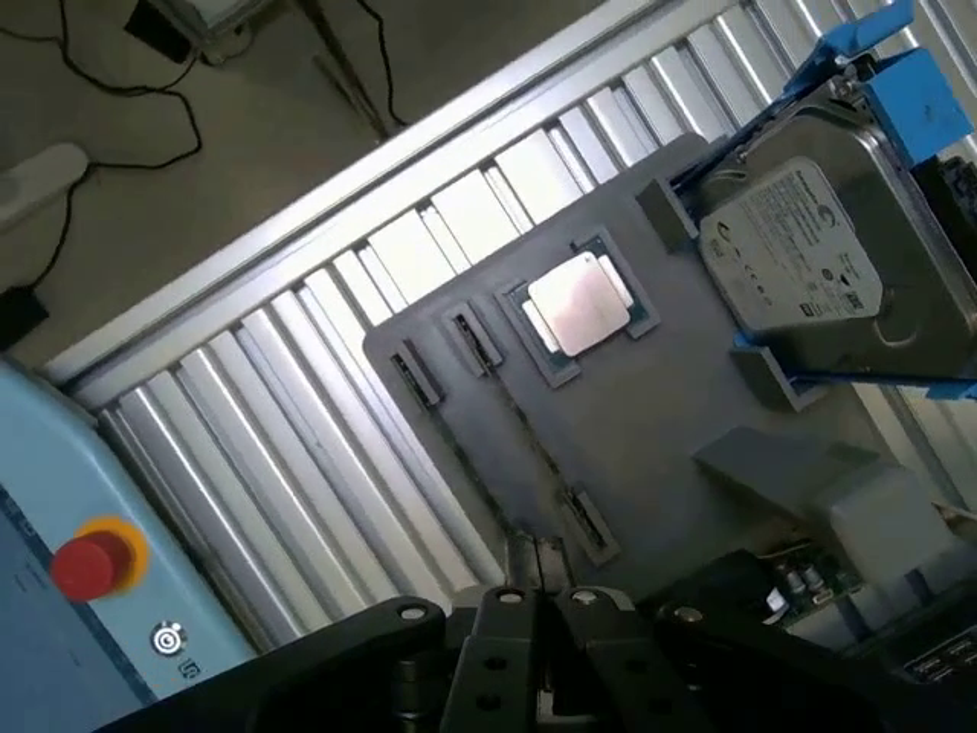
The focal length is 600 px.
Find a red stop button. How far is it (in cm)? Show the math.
Pixel: (93, 564)
Edge pixels: (82, 536), (102, 596)
Size in the image = √((102 - 82)² + (596 - 536)²) = 63 px
Physical size ≈ 2.8 cm
Distance = focal length × physical size / size in the image = 600 × 2.8 / 63 = 26.7 cm
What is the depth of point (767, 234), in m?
0.233
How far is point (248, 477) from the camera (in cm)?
32.7
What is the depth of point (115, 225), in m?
1.150
